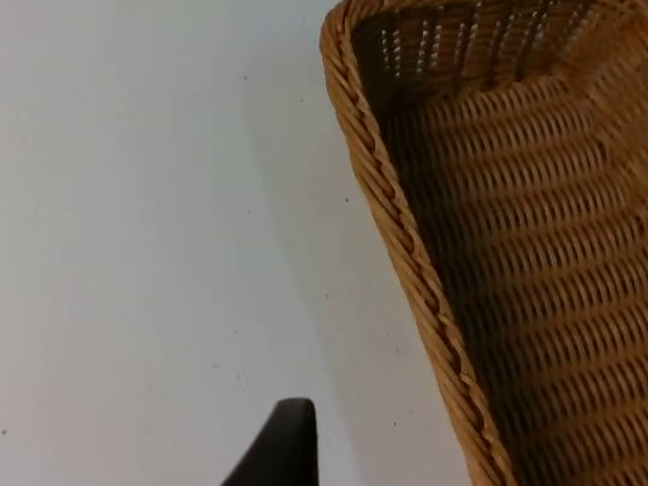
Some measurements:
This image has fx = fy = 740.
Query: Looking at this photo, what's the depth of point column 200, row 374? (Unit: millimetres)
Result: That's 321 mm.
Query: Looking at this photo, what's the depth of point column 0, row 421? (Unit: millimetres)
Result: That's 298 mm.
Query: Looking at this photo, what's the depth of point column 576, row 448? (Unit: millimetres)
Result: That's 331 mm.
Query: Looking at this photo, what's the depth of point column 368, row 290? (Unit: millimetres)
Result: That's 352 mm.
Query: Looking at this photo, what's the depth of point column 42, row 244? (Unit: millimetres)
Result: That's 331 mm.
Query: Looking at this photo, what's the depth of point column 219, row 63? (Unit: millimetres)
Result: That's 385 mm.
